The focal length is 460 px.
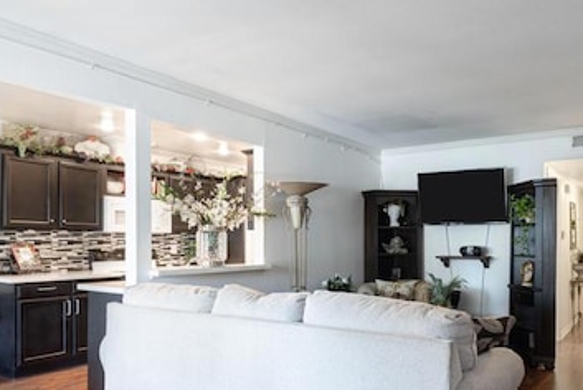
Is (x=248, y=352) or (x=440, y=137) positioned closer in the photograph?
(x=248, y=352)

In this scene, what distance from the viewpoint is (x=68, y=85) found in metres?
3.65

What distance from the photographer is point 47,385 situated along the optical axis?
4.45 meters

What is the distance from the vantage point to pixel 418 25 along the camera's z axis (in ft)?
9.72

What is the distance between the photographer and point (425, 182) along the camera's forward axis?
5780mm

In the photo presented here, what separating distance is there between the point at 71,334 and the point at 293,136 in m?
3.06

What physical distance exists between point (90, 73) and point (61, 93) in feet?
0.85

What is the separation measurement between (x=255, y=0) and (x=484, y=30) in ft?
4.66

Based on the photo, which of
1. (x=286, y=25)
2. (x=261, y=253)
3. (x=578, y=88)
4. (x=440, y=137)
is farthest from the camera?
(x=440, y=137)

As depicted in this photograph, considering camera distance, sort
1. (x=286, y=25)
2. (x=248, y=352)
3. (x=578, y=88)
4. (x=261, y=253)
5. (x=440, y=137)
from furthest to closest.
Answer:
(x=440, y=137)
(x=261, y=253)
(x=578, y=88)
(x=286, y=25)
(x=248, y=352)

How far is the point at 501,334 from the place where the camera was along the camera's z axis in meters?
2.84

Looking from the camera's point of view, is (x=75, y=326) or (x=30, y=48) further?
(x=75, y=326)

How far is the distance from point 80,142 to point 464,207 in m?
4.53

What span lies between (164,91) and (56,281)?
229cm

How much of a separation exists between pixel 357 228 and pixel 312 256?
0.98 m

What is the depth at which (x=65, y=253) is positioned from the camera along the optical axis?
19.2 ft

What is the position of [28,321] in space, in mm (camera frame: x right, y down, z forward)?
(-2406, 1231, 4858)

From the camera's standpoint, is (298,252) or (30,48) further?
(298,252)

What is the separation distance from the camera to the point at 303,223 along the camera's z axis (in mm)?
5159

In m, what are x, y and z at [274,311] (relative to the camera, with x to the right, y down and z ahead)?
(-0.07, 0.60, 2.38)

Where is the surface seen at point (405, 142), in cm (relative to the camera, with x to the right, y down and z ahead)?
(156, -69, 617)

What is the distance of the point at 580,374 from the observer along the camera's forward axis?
12.7 feet

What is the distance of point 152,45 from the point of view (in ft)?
11.9
